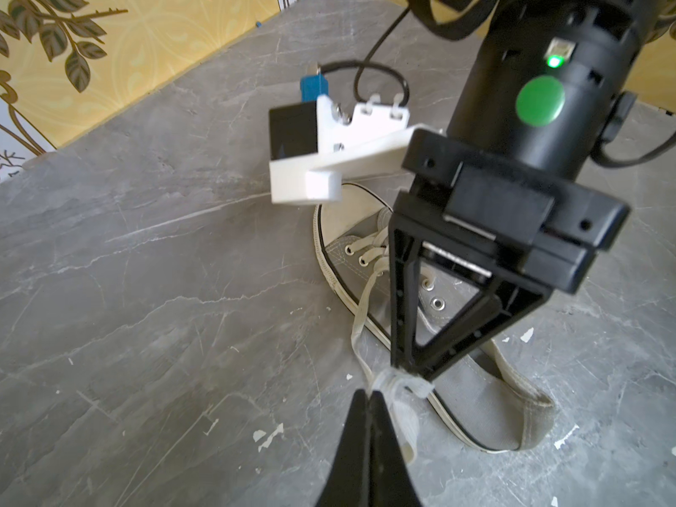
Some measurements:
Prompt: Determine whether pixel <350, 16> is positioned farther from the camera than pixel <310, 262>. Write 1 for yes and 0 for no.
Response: 1

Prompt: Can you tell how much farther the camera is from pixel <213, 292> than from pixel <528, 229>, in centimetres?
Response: 21.2 centimetres

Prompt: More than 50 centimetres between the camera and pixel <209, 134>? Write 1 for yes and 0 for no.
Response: 0

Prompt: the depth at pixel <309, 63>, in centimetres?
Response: 44.4 centimetres

